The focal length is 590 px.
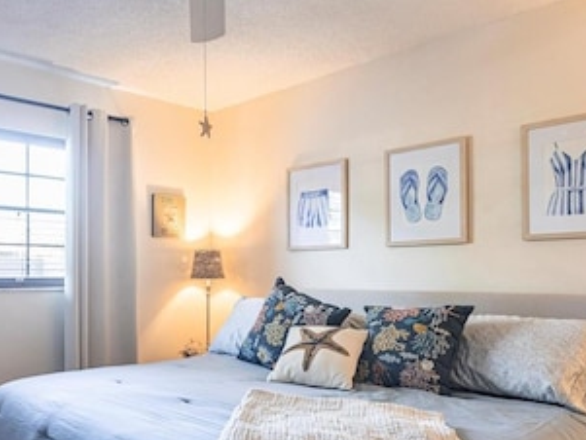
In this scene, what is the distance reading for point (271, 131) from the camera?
164 inches

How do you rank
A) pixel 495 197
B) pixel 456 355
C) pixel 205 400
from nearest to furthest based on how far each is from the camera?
pixel 205 400 < pixel 456 355 < pixel 495 197

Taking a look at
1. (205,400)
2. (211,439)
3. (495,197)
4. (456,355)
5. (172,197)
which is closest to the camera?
(211,439)

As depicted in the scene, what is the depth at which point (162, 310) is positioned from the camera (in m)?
4.02

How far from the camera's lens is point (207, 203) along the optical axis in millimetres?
4445

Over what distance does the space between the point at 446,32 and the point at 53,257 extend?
2.56 metres

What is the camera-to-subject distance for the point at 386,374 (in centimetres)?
258

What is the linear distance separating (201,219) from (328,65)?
144cm

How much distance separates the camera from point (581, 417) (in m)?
2.19

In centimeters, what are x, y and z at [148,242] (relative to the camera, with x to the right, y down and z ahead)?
(-101, 16, 398)

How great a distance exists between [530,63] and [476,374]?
152cm

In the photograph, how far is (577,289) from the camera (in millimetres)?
2912

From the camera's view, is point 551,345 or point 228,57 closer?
point 551,345

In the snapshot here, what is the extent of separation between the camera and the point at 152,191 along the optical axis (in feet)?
13.2

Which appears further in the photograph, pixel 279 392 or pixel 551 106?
pixel 551 106

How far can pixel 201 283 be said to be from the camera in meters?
4.33

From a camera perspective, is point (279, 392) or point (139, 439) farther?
point (279, 392)

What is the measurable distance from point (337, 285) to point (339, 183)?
0.62 metres

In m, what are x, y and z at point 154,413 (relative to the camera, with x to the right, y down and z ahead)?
(-0.47, 0.66, 1.90)

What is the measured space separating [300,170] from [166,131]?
103cm

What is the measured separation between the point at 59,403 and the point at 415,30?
2530mm

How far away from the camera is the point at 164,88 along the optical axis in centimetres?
395

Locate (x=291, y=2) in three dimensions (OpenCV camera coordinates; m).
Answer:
(-0.03, -0.99, 2.83)
